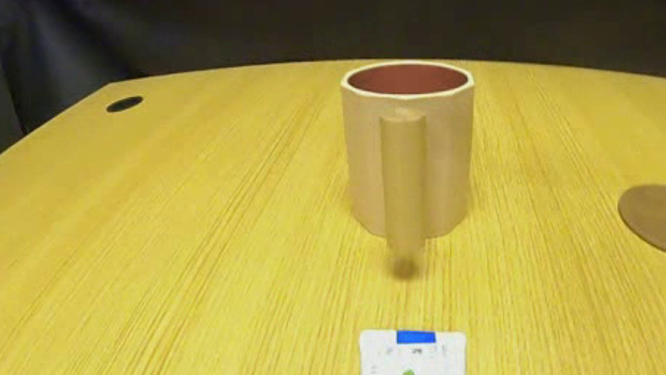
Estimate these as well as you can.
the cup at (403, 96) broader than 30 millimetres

yep

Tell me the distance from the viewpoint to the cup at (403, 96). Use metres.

0.215 metres

